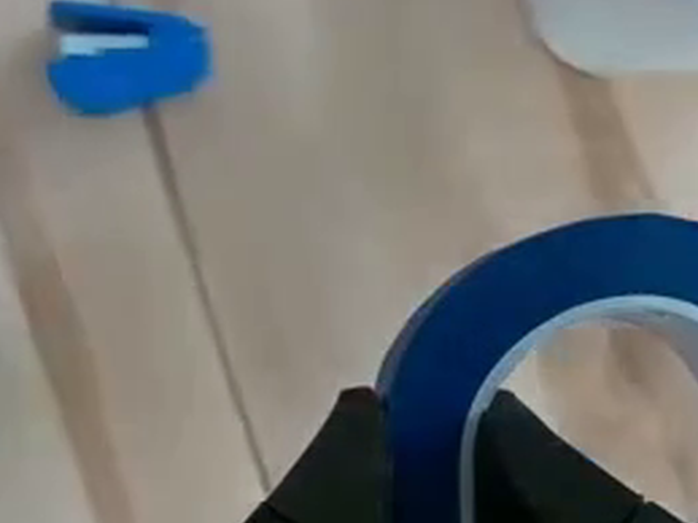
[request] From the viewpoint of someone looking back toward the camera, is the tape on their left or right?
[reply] left
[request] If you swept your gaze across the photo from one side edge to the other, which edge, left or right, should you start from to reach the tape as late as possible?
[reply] left
